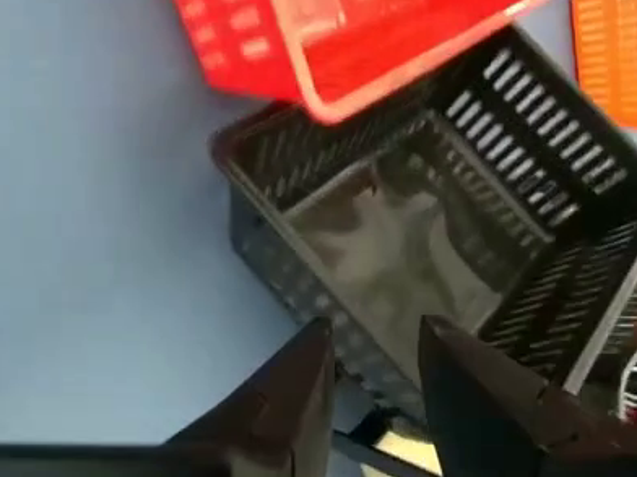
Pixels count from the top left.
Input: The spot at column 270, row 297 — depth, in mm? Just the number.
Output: 186
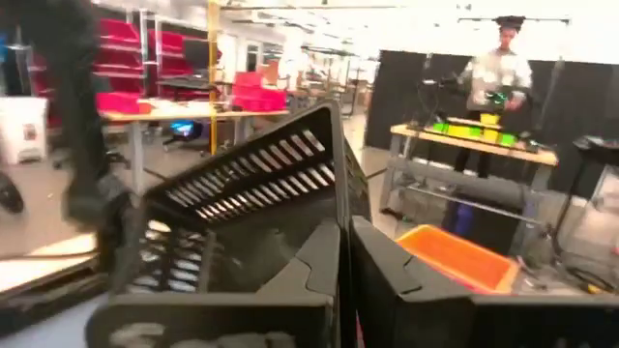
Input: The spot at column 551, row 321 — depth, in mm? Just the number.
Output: 35
